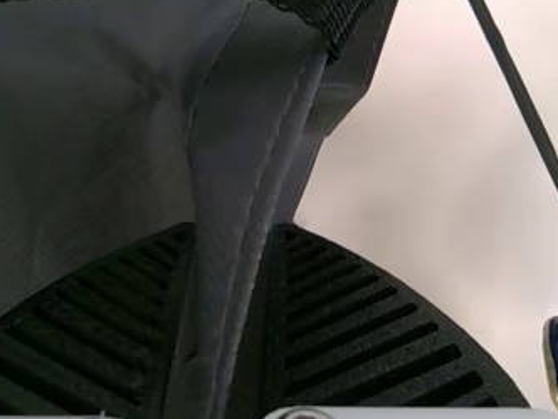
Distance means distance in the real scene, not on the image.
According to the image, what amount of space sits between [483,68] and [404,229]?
168 millimetres

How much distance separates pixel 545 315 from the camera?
1.592 feet

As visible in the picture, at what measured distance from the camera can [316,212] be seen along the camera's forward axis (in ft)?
1.371

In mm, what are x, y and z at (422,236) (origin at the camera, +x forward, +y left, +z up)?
(452, -99, -18)

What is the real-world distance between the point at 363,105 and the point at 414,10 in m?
0.105

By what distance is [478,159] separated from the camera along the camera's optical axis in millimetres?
495

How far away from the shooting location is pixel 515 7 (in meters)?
0.561

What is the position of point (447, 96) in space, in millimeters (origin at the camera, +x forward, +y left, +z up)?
(498, -129, 86)

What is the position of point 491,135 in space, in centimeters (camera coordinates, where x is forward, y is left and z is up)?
(50.8, -16.5, 5.8)

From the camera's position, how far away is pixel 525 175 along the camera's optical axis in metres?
0.514

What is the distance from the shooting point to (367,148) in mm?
449

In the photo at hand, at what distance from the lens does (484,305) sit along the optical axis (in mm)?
462

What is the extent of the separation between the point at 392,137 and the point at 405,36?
87 mm

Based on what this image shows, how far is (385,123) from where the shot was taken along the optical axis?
46.2cm

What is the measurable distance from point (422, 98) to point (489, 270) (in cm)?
13.4

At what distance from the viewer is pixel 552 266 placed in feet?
1.645
